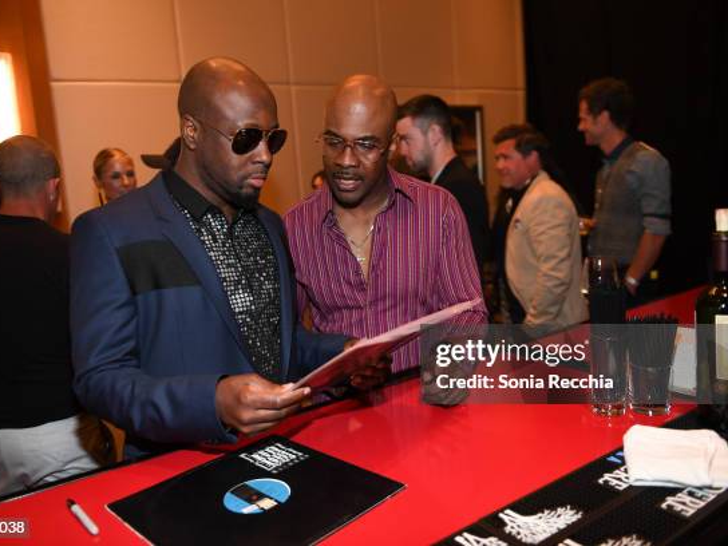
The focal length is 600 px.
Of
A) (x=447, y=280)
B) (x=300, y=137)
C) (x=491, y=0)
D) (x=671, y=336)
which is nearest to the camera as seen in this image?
(x=671, y=336)

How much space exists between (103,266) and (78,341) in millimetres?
167

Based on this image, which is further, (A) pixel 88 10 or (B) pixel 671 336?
(A) pixel 88 10

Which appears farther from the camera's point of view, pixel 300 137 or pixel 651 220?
pixel 300 137

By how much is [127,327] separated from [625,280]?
3.21 metres

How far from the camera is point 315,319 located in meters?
2.06

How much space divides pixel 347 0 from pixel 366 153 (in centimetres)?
330

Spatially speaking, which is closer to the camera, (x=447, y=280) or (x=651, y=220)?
(x=447, y=280)

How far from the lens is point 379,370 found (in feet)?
4.88

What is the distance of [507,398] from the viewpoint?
1503 millimetres

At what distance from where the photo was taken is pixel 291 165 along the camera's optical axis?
14.4ft

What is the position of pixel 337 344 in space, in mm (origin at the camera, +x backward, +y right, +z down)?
(-1595, -69, 189)

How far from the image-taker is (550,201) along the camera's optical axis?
10.4ft

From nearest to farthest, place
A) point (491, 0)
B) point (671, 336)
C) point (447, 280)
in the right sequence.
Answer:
point (671, 336) → point (447, 280) → point (491, 0)

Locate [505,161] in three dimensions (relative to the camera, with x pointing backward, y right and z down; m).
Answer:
(-3.55, 0.82, -0.65)

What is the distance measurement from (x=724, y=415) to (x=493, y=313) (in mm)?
2949

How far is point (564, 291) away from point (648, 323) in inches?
73.0

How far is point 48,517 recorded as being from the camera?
41.2 inches

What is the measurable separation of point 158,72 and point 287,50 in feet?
3.37

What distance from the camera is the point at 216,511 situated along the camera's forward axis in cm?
101

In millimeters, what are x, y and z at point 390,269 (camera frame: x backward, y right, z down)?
(-1918, 82, -11)

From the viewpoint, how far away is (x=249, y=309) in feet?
4.92

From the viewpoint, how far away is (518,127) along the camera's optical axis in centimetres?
371
